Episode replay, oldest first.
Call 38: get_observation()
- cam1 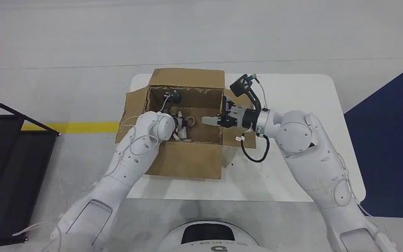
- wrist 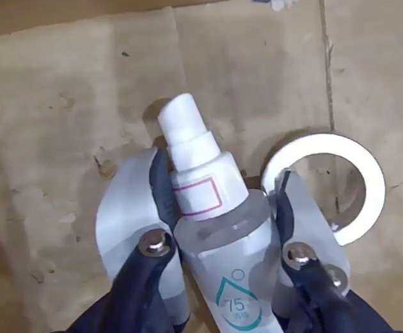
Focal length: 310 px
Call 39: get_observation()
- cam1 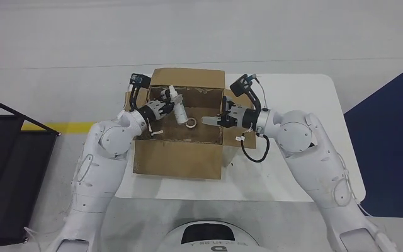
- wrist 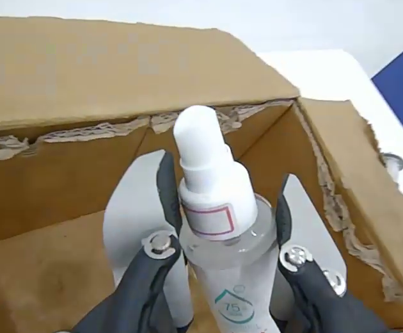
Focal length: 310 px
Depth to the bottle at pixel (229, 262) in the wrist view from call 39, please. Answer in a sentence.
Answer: The distance between the camera and the bottle at pixel (229, 262) in the wrist view from call 39 comes out to 0.112 m.
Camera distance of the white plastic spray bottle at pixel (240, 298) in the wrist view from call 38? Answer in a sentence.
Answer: The camera sees the white plastic spray bottle at pixel (240, 298) in the wrist view from call 38 at a depth of 0.107 m.
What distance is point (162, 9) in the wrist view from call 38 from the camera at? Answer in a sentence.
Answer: The photo places point (162, 9) in the wrist view from call 38 at a depth of 0.124 m.
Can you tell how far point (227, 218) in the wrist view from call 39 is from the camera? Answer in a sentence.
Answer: The camera is separated from point (227, 218) in the wrist view from call 39 by 0.110 m.
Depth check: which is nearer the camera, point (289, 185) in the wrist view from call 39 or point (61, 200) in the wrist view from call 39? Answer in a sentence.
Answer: From the camera's viewpoint, the closer of point (289, 185) in the wrist view from call 39 and point (61, 200) in the wrist view from call 39 is point (289, 185) in the wrist view from call 39.
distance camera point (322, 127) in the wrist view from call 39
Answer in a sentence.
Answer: Point (322, 127) in the wrist view from call 39 is at a depth of 0.288 m.
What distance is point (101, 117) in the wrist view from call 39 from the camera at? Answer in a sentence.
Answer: From the lens, point (101, 117) in the wrist view from call 39 is about 0.191 m away.
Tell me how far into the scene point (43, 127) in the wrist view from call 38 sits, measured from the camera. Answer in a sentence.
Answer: The camera is separated from point (43, 127) in the wrist view from call 38 by 0.127 m.
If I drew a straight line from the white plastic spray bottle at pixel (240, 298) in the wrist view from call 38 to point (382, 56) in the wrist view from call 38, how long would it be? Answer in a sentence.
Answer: Going straight from the white plastic spray bottle at pixel (240, 298) in the wrist view from call 38 to point (382, 56) in the wrist view from call 38 covers 0.120 m.
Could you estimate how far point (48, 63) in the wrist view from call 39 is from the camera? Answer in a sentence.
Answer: The camera is separated from point (48, 63) in the wrist view from call 39 by 0.195 m.
